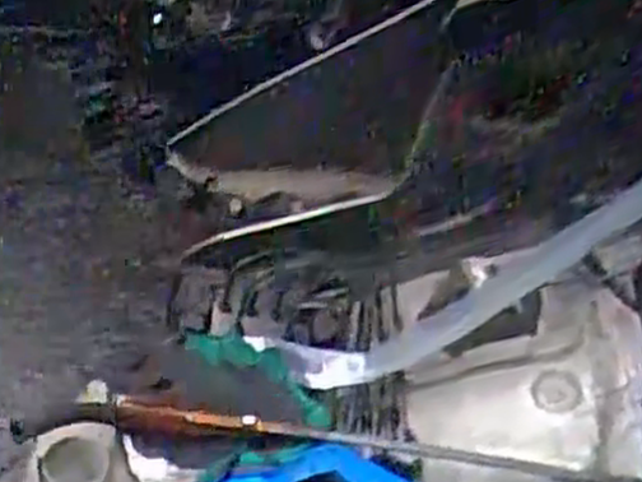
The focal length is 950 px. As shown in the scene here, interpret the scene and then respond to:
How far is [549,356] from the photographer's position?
85.7cm

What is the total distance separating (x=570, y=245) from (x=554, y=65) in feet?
0.43

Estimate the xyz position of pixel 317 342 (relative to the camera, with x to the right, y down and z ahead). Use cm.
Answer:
(-0.8, 9.5, 91.1)

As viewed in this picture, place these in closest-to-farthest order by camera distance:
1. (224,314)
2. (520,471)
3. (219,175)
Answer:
1. (520,471)
2. (224,314)
3. (219,175)

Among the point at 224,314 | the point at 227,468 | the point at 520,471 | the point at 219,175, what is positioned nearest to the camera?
the point at 227,468

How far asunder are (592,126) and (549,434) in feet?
0.81

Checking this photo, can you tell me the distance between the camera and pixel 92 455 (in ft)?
2.44

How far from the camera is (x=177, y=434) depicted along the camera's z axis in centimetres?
75.4

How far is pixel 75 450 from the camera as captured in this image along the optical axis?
0.74 meters

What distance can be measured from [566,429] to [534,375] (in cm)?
4.8

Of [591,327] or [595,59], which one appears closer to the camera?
[595,59]

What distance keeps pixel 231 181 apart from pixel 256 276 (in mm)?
133

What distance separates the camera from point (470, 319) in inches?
33.54

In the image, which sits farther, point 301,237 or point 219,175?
point 219,175

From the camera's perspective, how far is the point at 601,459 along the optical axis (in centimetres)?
83.4

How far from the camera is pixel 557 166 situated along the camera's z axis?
2.802 feet

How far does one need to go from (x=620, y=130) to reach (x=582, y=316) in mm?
150

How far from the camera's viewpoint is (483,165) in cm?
85.1

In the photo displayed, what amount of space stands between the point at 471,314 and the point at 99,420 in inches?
12.55

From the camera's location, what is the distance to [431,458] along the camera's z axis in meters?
0.82

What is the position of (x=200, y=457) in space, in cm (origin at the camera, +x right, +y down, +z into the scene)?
(-9.5, 17.2, 75.1)

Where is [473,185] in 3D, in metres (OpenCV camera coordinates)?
(0.117, -0.044, 0.867)

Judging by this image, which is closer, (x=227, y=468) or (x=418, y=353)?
(x=227, y=468)
